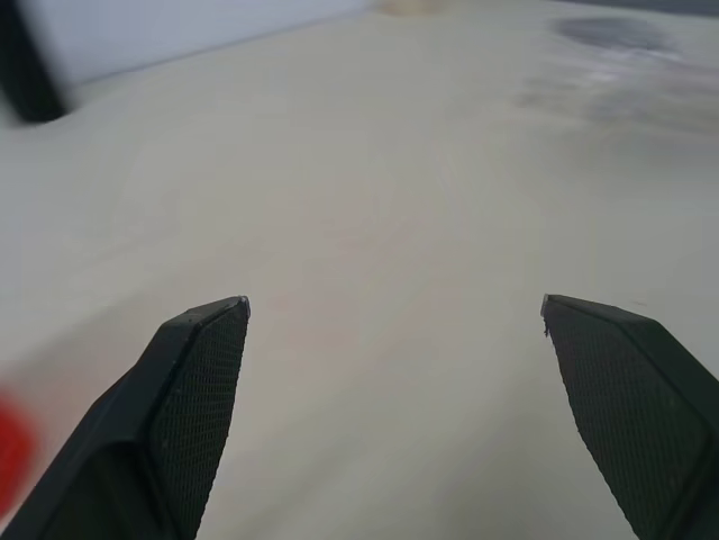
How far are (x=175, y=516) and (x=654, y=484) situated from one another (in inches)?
2.82

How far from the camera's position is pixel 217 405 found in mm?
82

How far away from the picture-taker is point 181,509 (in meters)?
0.065

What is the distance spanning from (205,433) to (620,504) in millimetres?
71

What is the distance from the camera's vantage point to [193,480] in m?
0.070

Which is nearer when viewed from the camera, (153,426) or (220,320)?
(153,426)

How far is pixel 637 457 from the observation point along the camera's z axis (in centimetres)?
7.0

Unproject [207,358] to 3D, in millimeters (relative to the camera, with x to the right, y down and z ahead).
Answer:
(-27, 15, 77)

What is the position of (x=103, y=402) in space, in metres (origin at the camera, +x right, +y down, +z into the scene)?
(-0.036, 0.018, 0.062)

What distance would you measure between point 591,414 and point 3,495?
20.4cm

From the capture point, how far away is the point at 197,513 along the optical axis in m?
0.071

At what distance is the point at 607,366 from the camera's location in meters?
0.077

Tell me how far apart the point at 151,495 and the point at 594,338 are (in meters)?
0.078

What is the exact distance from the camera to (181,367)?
67 millimetres

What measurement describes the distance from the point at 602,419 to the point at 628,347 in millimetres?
16

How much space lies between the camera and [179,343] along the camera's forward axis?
7.1cm

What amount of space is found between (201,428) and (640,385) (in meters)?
0.071

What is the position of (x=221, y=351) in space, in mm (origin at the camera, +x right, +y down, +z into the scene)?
(-27, 15, 86)

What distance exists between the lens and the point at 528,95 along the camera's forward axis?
16.26 inches
